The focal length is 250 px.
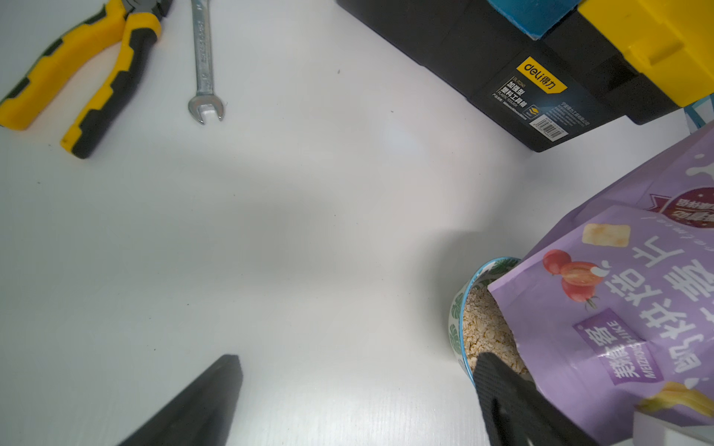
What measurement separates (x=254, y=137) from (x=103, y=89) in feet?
0.34

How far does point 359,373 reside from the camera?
215mm

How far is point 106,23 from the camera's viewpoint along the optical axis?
191 millimetres

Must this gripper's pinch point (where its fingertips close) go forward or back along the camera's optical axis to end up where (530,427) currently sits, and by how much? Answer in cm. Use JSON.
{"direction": "back", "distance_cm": 2.9}

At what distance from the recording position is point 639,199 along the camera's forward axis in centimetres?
17.9

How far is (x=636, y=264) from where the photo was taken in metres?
0.16

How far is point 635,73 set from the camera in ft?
0.72

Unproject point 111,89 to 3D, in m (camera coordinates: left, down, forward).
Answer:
(0.181, -0.092, 0.184)

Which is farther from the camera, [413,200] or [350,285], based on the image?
[413,200]

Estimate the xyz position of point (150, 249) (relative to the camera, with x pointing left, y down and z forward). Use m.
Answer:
(0.153, 0.019, 0.184)

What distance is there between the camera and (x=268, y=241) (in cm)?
21.3

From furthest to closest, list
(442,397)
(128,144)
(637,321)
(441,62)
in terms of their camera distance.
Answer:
(441,62), (442,397), (128,144), (637,321)

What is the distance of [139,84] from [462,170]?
32.4 cm

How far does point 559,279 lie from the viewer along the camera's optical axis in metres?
0.19

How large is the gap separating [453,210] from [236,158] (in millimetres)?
228

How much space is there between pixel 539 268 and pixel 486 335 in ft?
0.24

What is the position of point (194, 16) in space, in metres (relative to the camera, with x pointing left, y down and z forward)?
(0.148, -0.176, 0.228)

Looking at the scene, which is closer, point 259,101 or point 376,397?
point 376,397

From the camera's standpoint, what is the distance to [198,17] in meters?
0.23

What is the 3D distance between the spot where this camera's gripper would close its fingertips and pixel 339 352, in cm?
13.0

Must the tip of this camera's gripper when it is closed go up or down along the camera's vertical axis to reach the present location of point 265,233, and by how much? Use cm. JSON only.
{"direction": "up", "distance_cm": 4.1}

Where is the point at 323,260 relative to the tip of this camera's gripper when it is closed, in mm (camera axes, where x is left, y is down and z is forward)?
(30, -18, 130)

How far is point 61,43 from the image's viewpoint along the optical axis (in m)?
0.18

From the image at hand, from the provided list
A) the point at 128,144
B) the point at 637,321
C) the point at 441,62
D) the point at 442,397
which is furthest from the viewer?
the point at 441,62

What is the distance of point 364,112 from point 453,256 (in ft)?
0.57

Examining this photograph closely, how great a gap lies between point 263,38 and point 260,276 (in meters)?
0.22

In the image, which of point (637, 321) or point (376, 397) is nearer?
point (637, 321)
